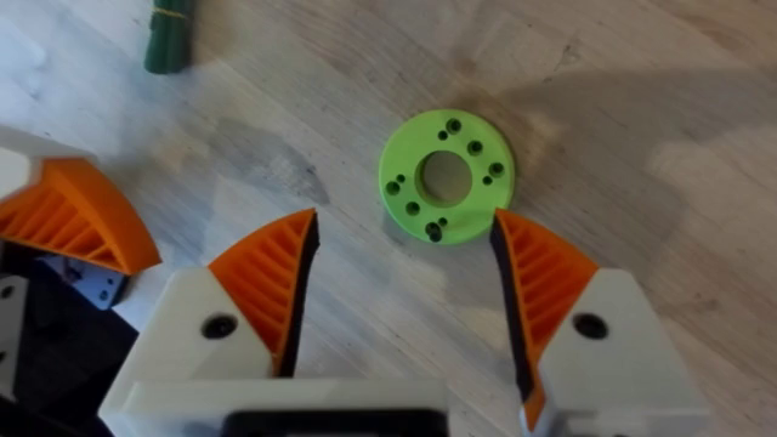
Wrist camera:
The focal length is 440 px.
(1) What does the green disc located at <441, 222> measure across, in cm?
Solution: The green disc located at <441, 222>: about 8.7 centimetres.
(2) what is distance of the green disc located at <441, 222> to the camera
Give it in cm.
Solution: That's 30.0 centimetres.
